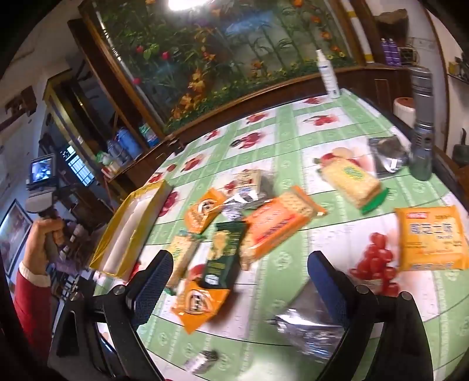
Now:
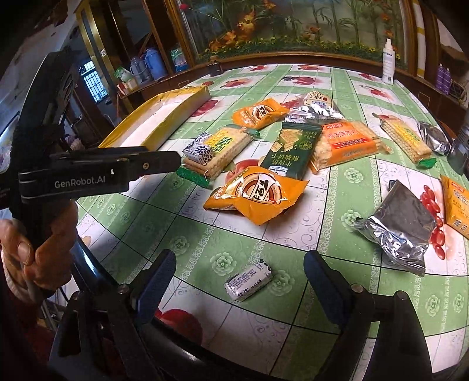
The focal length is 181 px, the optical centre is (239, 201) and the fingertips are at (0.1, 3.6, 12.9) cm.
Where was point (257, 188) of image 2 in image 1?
[195, 301]
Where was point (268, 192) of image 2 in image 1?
[202, 303]
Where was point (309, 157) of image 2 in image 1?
[236, 259]
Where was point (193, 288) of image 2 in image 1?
[174, 366]
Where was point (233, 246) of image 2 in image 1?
[192, 339]
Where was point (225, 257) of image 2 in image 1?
[189, 346]
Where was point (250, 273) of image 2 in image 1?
[196, 360]
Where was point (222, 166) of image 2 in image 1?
[179, 274]
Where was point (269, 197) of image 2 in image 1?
[204, 306]
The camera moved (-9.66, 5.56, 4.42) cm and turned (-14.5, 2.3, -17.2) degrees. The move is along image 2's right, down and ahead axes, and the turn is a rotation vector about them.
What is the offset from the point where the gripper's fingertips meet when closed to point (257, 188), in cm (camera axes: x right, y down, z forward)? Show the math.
Same point in image 1: (195, 301)
Lens distortion: too large to triangulate
Estimated depth ≈ 15.2 cm
Right of the camera = (x - centre x) * depth / focal length = (257 - 239) * 15.2 / 181 = 1.5 cm
Down from the camera = (y - centre y) * depth / focal length = (188 - 201) * 15.2 / 181 = -1.1 cm
From the fingertips = (right, down, depth) - fingertips = (1.5, -1.1, 15.2) - (0.1, 3.6, 12.9) = (1.4, -4.7, 2.3) cm
Is that point where the fingertips would close? no
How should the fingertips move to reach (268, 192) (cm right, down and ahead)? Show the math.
Same point in image 1: (202, 303)
Lens distortion: too large to triangulate
Estimated depth ≈ 14.7 cm
Right of the camera = (x - centre x) * depth / focal length = (268 - 239) * 14.7 / 181 = 2.4 cm
Down from the camera = (y - centre y) * depth / focal length = (192 - 201) * 14.7 / 181 = -0.7 cm
From the fingertips = (right, down, depth) - fingertips = (2.4, -0.7, 14.7) - (0.1, 3.6, 12.9) = (2.3, -4.3, 1.8) cm
Is that point where the fingertips would close? no
